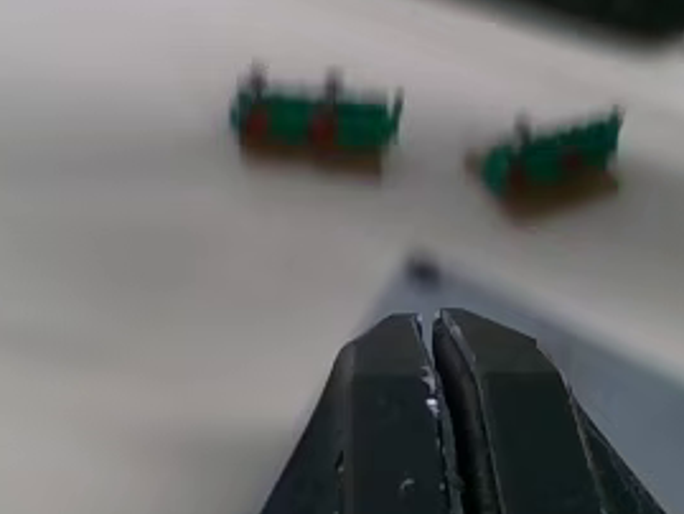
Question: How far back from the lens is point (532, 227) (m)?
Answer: approx. 0.297m

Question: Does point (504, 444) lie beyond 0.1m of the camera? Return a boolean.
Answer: false

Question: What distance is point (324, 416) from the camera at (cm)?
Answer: approx. 7.7cm

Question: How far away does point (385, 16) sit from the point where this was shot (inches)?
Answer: approx. 14.2in

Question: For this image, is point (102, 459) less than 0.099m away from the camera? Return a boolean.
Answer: false

